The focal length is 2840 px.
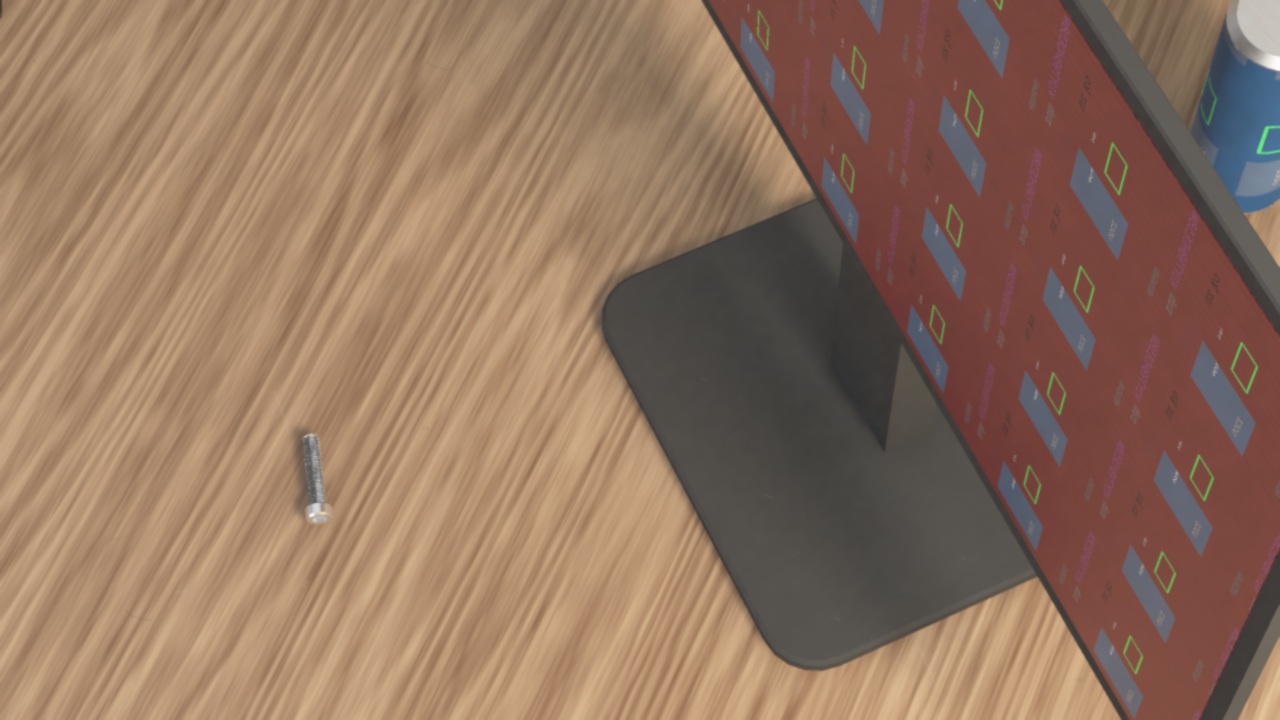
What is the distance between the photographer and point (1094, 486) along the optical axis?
1028 mm

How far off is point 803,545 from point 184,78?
402mm

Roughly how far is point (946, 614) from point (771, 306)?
17.5 centimetres

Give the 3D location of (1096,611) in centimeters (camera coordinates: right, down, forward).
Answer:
(17.4, 9.6, 108.3)

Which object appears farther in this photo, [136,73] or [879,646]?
[136,73]

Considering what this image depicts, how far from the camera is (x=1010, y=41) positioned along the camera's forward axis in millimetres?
930

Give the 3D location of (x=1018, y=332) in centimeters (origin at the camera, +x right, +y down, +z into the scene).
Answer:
(13.8, -1.0, 103.9)

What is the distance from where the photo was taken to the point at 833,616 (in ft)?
4.21

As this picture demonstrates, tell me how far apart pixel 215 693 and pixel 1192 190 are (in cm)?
59.8

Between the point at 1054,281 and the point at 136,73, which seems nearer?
the point at 1054,281

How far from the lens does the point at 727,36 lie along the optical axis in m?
1.25

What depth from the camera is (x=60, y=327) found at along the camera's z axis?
1.37 m

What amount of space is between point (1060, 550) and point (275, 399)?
16.63 inches

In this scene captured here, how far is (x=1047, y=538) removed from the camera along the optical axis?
110.4 cm

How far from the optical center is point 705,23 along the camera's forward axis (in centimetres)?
144.3

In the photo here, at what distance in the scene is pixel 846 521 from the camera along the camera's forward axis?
1.30 m

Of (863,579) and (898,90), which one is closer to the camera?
(898,90)
